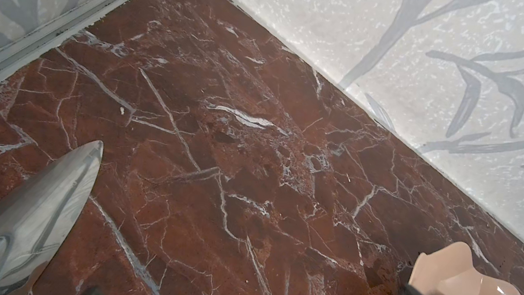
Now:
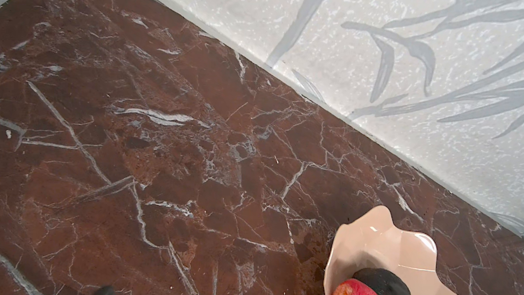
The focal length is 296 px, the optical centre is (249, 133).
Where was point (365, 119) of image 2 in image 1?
[437, 154]
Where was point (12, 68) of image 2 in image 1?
[129, 56]
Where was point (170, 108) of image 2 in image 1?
[253, 112]
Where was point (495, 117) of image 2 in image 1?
out of view
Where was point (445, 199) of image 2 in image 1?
[523, 255]
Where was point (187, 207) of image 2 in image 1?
[264, 206]
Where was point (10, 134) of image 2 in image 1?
[123, 111]
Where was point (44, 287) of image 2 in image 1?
[140, 253]
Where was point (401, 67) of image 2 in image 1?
[487, 103]
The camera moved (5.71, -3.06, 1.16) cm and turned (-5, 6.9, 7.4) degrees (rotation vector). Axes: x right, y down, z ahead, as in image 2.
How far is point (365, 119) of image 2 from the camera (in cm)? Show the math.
Match in image 1: (437, 154)
Lens distortion: small
Without the rotation = (437, 154) rotated by (5, -6.9, -7.4) degrees = (390, 107)
Parallax in x = 390 − 365 = 25 px
Pixels from centre = 390 − 249 = 141 px
Depth = (focal length × move right − pixels from centre × move ahead) / parallax = (296 × 5.71 − 141 × 1.16) / 25 = (1690.16 − 163.56) / 25 = 1526.6 / 25 = 61.1 cm
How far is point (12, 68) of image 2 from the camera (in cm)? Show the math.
Match in image 1: (129, 56)
Lens distortion: small
Without the rotation = (129, 56) rotated by (5, -6.9, -7.4) degrees = (70, 42)
Parallax in x = 70 − 12 = 58 px
Pixels from centre = 70 − 249 = -179 px
Depth = (focal length × move right − pixels from centre × move ahead) / parallax = (296 × 5.71 − (-179) × 1.16) / 58 = (1690.16 − (-207.64)) / 58 = 1897.8 / 58 = 32.7 cm
